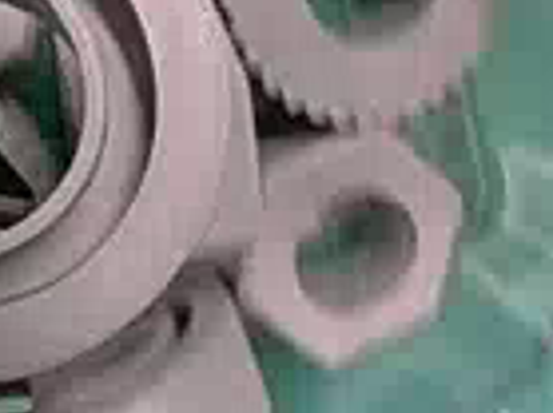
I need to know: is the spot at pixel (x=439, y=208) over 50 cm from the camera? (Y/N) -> N
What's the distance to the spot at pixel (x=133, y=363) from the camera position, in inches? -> 11.2 in
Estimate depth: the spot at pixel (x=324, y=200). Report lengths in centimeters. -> 32.1 cm
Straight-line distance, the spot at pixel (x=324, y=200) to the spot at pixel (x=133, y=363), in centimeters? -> 9.1 cm
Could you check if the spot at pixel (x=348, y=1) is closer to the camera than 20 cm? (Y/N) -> N
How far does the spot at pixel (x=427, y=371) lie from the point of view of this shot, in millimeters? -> 334 mm
